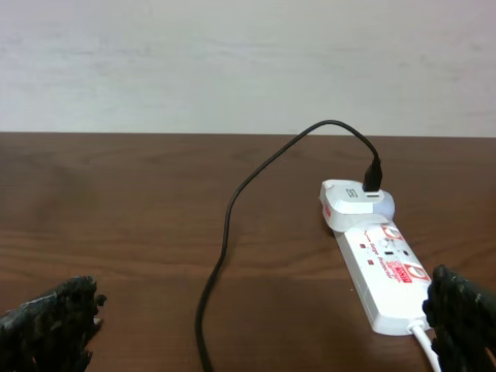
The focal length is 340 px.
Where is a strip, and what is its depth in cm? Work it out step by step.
Location: (380, 262)
Edge pixels: (355, 287), (417, 260)
Span in the image = √((417 - 355)² + (287 - 260)²) = 68 px
Physical span ≈ 6.3 cm
Distance from the camera = focal length × physical span / span in the image = 340 × 6.3 / 68 = 31.5 cm
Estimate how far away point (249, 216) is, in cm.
40.6
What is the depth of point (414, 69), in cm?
55.8
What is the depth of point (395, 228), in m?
0.343
